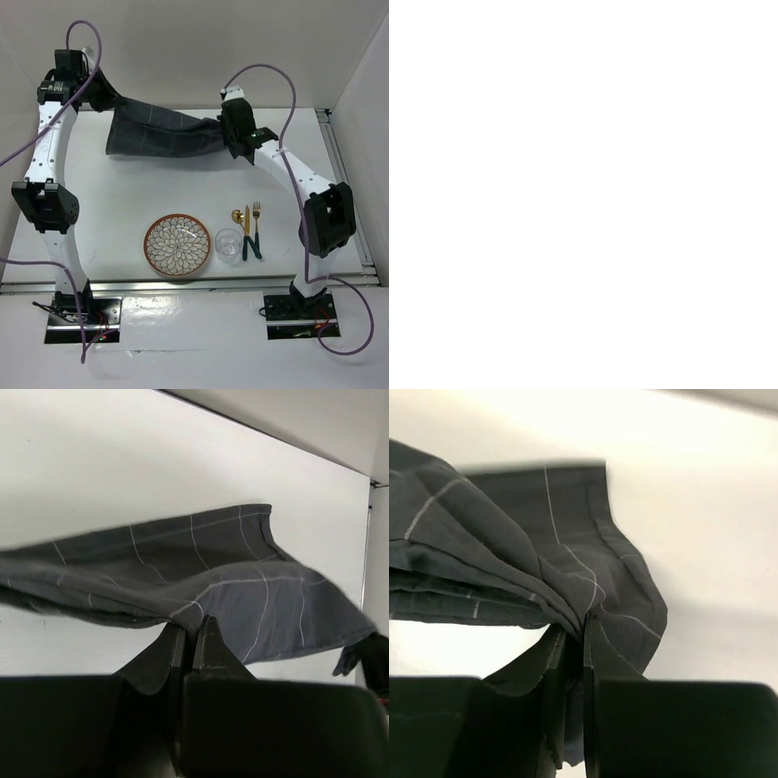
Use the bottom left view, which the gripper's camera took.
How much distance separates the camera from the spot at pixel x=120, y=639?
43.0 cm
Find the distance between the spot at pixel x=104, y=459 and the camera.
40.2 cm
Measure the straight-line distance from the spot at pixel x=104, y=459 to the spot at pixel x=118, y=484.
3.4 cm
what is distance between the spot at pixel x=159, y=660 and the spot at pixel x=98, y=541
33.6 cm
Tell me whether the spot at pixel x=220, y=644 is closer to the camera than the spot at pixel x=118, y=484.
yes
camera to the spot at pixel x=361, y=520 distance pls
76.1 cm
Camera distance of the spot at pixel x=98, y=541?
40.0 cm
